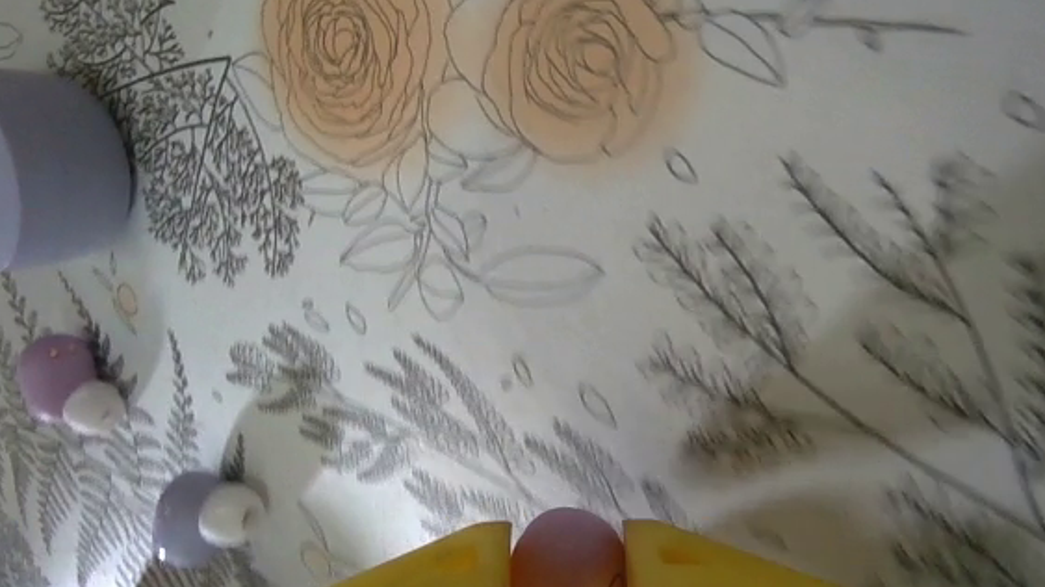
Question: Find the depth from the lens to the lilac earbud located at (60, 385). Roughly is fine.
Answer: ~17 cm

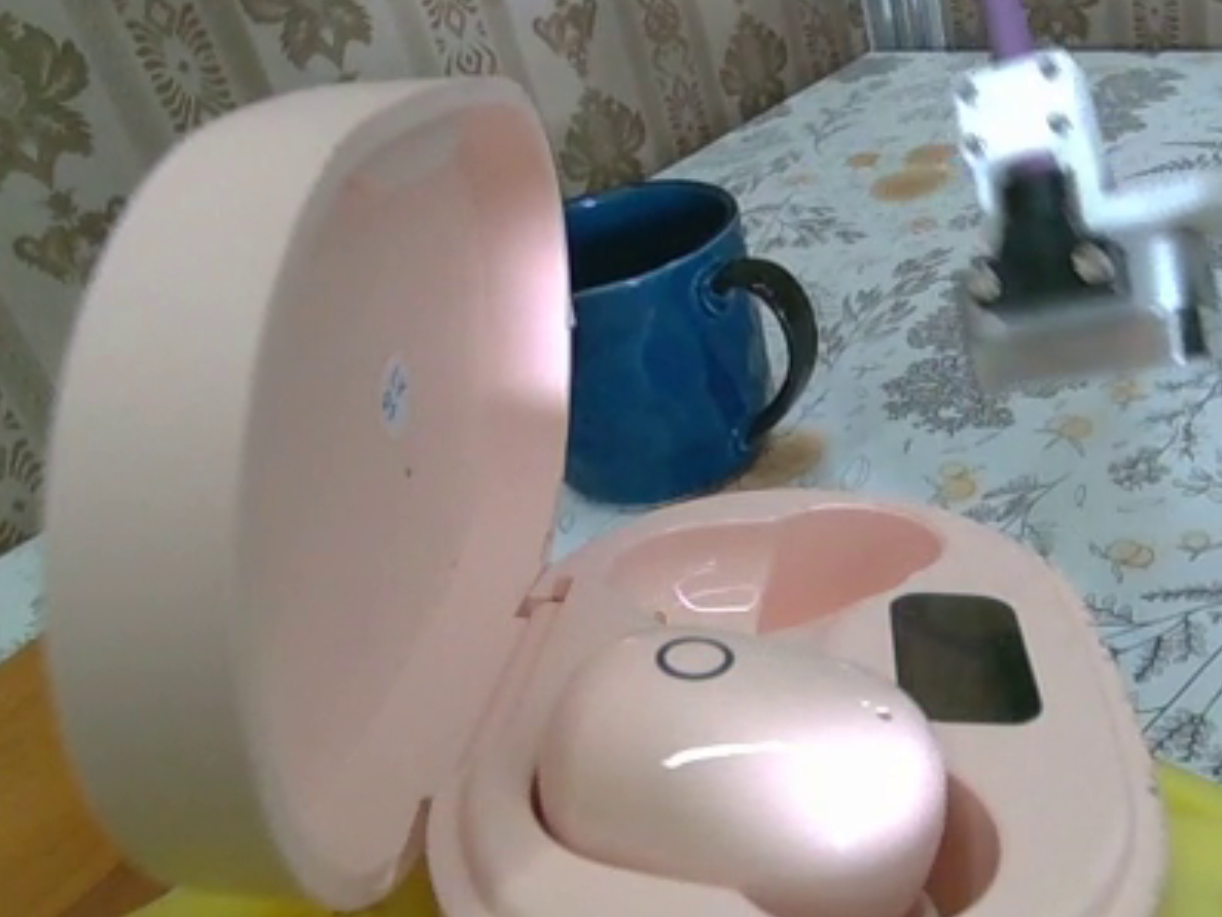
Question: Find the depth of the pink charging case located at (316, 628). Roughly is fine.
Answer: ~6 cm

